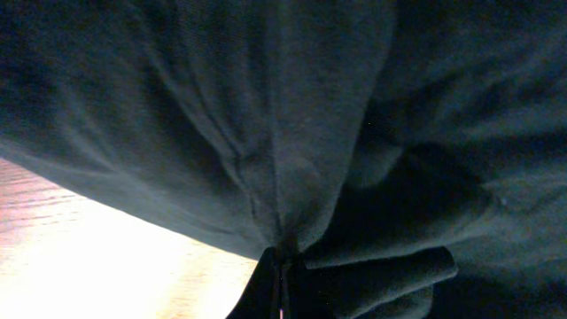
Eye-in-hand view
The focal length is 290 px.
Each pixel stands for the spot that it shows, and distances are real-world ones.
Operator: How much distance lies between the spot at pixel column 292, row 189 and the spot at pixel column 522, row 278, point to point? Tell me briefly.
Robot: I get 125 mm.
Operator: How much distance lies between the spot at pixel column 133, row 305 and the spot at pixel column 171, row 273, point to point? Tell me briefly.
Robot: I get 59 mm.
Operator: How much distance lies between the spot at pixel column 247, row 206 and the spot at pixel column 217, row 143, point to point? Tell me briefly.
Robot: I get 29 mm.
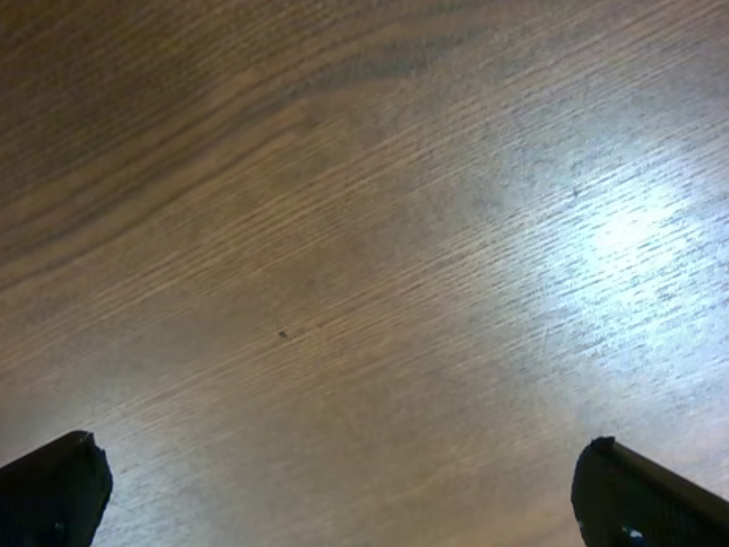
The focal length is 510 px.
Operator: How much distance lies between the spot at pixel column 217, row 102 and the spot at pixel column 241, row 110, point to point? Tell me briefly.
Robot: I get 9 mm.
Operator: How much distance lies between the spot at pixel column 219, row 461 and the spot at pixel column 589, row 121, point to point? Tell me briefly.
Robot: I get 218 mm.
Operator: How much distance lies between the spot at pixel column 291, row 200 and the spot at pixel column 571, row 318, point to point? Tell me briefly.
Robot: I get 132 mm.
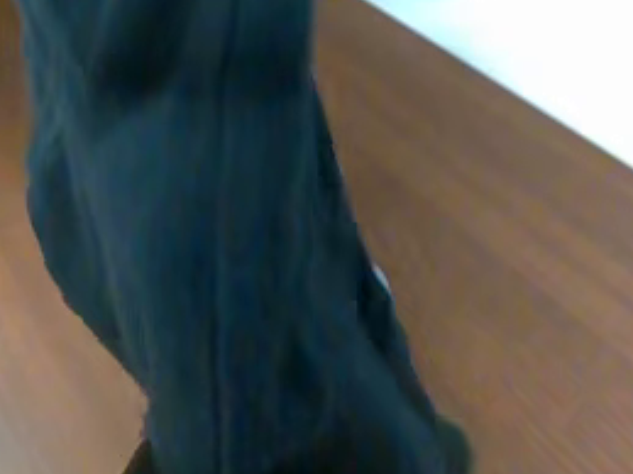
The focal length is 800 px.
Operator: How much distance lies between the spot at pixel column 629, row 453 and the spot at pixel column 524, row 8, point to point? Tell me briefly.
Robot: I get 366 mm.
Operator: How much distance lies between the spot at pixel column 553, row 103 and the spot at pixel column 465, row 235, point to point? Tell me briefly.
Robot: I get 165 mm.
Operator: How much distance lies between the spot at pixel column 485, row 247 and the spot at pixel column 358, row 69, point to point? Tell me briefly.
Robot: I get 246 mm.
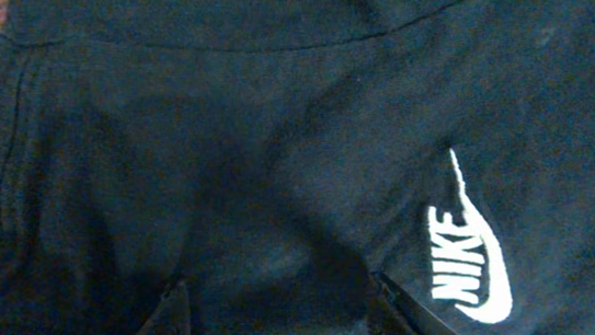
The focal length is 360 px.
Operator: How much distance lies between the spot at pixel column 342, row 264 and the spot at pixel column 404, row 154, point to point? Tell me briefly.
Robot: I get 34 mm.
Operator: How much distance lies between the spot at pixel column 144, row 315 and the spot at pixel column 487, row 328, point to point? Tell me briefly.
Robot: I get 93 mm.
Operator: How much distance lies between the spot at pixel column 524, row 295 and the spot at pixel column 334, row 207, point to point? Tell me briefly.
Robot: I get 62 mm.
